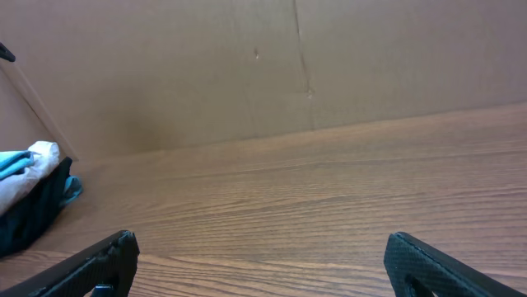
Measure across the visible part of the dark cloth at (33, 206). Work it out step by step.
Real size ≈ 7.2 cm
Endpoints: (25, 197), (50, 224)
Size in the image = √((50 - 25)² + (224 - 197)²) = 37 px
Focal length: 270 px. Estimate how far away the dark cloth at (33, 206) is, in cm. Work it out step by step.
Depth = focal length · real size / size in the image = 270 · 7.2 / 37 = 52.5 cm
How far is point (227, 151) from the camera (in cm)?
65.5
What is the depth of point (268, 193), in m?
0.451
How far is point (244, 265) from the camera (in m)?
0.330
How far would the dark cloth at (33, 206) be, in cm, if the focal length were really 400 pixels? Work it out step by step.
Depth = focal length · real size / size in the image = 400 · 7.2 / 37 = 77.8 cm
